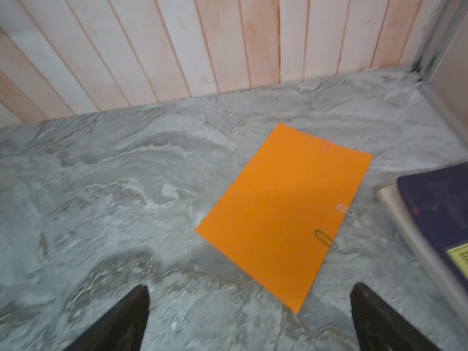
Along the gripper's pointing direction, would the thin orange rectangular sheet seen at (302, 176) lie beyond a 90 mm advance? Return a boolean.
True
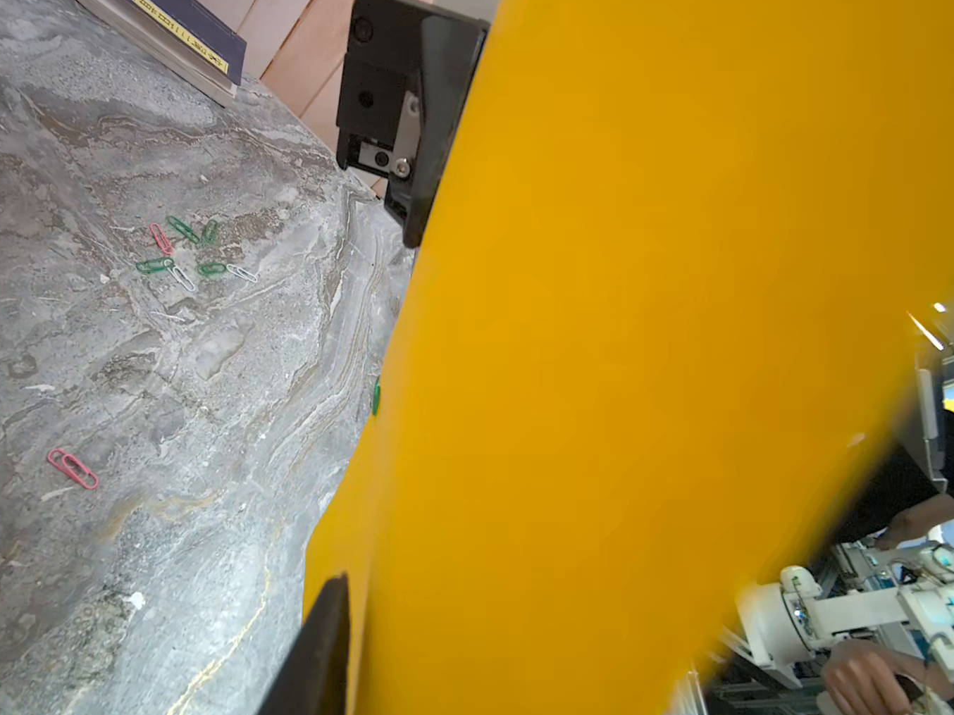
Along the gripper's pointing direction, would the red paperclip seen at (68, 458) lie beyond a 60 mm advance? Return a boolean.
True
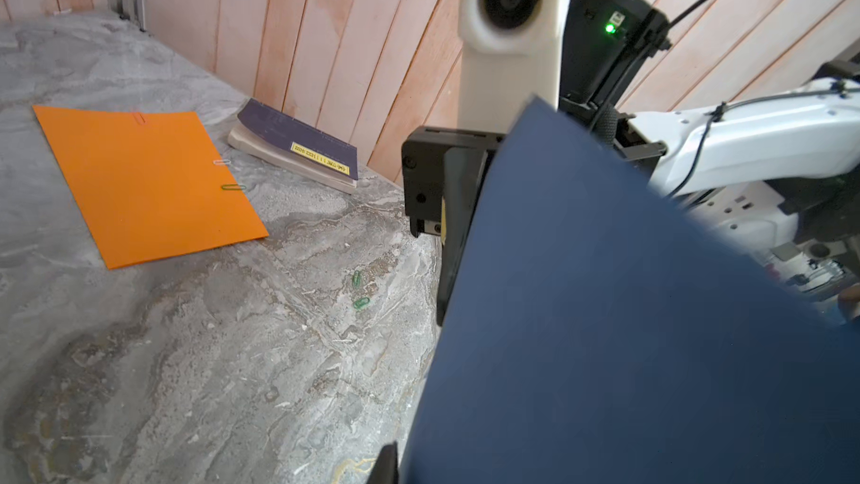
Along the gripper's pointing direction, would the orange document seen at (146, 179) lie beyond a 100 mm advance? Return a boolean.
True
